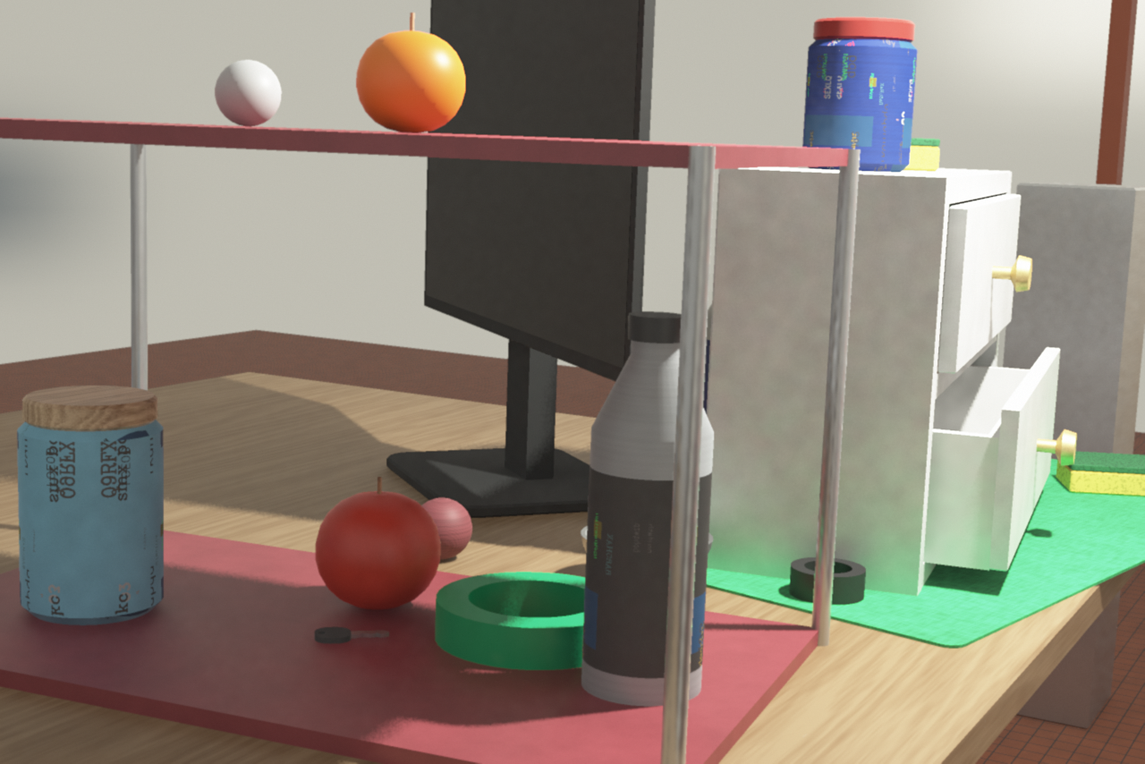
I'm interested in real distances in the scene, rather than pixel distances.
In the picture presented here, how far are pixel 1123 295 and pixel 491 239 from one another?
152.0 centimetres

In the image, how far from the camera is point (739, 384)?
1104 mm

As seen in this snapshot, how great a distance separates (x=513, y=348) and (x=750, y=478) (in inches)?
13.14

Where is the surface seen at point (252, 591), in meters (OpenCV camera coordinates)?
(-0.201, 0.132, 1.008)

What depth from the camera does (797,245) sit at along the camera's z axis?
1077mm

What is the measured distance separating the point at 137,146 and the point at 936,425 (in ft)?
2.411

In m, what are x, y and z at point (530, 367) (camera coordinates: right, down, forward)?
(-0.035, -0.012, 1.345)

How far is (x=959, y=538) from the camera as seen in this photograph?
1.092 metres

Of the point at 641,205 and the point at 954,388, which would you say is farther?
the point at 954,388

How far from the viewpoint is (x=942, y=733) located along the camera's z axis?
83.5 cm

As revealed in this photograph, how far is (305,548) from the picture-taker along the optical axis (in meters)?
1.152

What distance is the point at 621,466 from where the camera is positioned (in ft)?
2.679

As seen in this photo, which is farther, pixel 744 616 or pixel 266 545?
pixel 266 545

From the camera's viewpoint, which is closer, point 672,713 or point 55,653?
point 672,713

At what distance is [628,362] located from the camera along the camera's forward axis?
2.728ft

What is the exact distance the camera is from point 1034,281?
2.645 meters

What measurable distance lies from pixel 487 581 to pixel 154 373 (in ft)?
17.569
